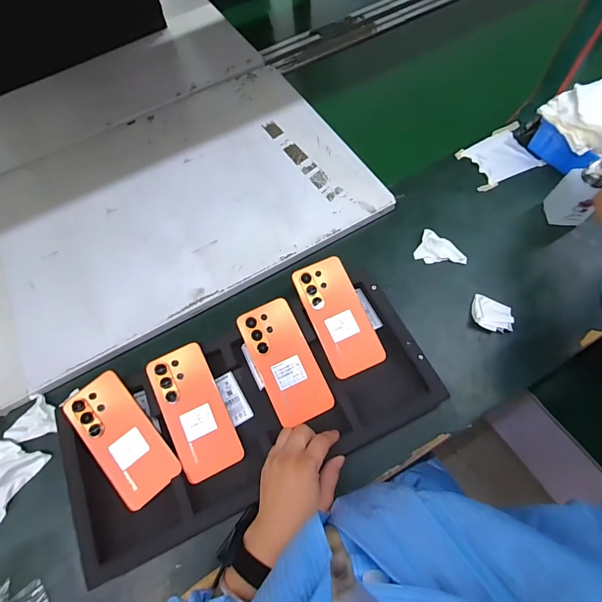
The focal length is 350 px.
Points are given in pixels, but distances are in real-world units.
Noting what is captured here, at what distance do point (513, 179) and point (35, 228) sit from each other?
2.747 feet

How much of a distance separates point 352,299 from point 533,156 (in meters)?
0.460

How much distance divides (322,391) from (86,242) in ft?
1.516

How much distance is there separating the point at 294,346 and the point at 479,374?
0.263 m

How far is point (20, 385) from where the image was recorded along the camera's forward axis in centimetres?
48.7

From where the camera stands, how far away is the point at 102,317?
55.1 cm

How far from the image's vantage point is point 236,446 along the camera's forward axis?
1.463ft

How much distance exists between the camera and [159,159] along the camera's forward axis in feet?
2.188

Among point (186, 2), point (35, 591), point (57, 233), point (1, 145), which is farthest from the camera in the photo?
point (186, 2)

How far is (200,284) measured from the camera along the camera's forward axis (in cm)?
55.3

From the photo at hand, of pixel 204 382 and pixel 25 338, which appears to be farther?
pixel 25 338

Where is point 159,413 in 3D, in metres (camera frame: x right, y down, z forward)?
(-0.183, 0.145, 0.459)

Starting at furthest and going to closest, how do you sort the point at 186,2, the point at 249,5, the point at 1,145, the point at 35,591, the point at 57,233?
the point at 249,5 > the point at 186,2 > the point at 1,145 > the point at 57,233 > the point at 35,591

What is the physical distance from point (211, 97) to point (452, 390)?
28.09 inches

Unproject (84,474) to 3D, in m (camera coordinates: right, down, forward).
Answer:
(-0.258, 0.208, 0.424)

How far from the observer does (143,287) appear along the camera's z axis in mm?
553

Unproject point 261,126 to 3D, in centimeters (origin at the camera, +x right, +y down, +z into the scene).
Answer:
(-7.7, -34.5, 70.1)

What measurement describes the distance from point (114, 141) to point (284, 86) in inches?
14.10

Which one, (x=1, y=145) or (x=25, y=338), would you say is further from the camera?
(x=1, y=145)

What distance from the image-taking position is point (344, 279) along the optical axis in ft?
1.714

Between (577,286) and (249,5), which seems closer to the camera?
(577,286)

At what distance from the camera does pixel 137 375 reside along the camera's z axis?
1.570 feet

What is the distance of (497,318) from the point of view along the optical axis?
51.4cm
